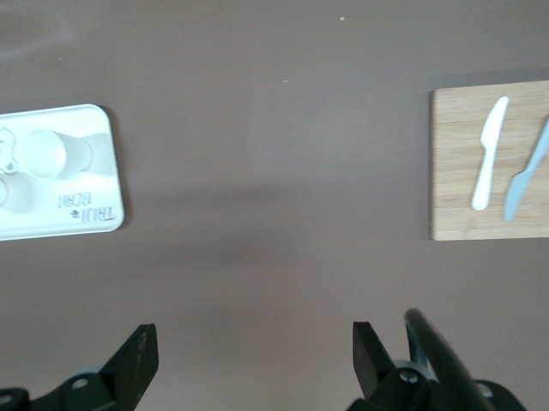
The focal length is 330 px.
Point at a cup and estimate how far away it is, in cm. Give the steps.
Pixel: (50, 154)
Edge pixels: (54, 132), (54, 176)
Size in pixels = 176 - 132 = 44 px
Physical size ≈ 7.1 cm
Distance = focal length * physical size / size in pixels = 330 * 7.1 / 44 = 53.2 cm
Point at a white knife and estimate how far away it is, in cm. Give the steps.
Pixel: (494, 120)
Edge pixels: (476, 209), (498, 100)
Size in pixels = sqrt((498 - 476)^2 + (209 - 100)^2) = 111 px
Physical size ≈ 16.7 cm
Distance = focal length * physical size / size in pixels = 330 * 16.7 / 111 = 49.6 cm
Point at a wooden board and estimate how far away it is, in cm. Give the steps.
Pixel: (461, 109)
Edge pixels: (490, 86), (490, 238)
Size in pixels = 238 - 86 = 152 px
Physical size ≈ 23.5 cm
Distance = focal length * physical size / size in pixels = 330 * 23.5 / 152 = 51.0 cm
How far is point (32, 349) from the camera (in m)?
0.644
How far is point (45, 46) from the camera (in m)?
0.556
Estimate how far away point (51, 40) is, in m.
0.554
